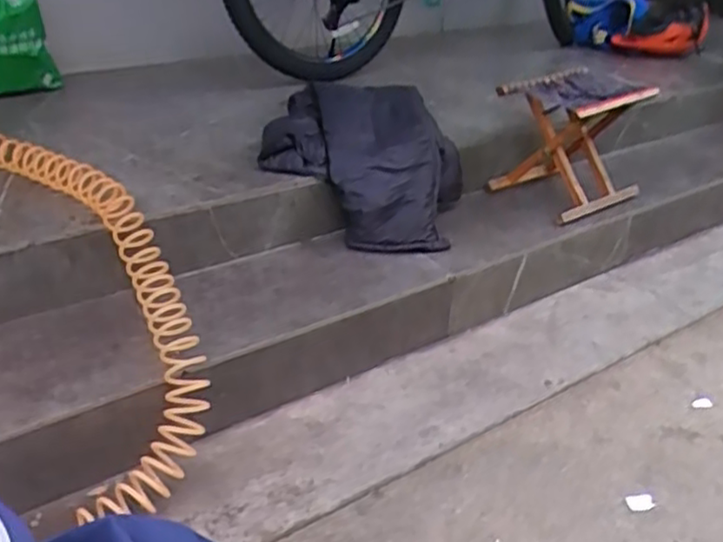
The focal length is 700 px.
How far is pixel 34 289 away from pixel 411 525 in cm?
86.8

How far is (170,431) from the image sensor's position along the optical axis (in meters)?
1.14

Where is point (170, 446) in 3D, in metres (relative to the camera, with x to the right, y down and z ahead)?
(-0.311, 0.287, 1.135)

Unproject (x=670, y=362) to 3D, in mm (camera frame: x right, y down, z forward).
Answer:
(637, 189, 1435)

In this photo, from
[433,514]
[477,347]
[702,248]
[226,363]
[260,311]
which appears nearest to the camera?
[433,514]

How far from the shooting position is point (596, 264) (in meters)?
1.70

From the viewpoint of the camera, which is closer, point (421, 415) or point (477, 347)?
point (421, 415)

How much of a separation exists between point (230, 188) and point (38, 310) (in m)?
0.47

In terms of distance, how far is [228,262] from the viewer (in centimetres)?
148.9

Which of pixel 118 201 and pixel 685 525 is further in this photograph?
pixel 118 201

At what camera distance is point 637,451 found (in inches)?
48.39

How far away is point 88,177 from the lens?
1443 millimetres

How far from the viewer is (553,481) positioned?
117.1cm

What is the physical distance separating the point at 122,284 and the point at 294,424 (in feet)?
1.44

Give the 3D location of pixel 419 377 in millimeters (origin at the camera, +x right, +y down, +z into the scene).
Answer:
(116, 213, 1390)

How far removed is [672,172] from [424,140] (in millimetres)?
777

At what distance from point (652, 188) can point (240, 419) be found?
1208mm

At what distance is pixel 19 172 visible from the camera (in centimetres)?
163.0

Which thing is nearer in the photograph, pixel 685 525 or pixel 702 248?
pixel 685 525

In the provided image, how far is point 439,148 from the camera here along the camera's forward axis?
1.55m

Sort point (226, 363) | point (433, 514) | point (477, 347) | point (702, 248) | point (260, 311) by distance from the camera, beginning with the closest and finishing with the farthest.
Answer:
1. point (433, 514)
2. point (226, 363)
3. point (260, 311)
4. point (477, 347)
5. point (702, 248)

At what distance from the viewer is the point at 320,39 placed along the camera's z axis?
6.391ft

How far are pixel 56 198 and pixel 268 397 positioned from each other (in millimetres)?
703
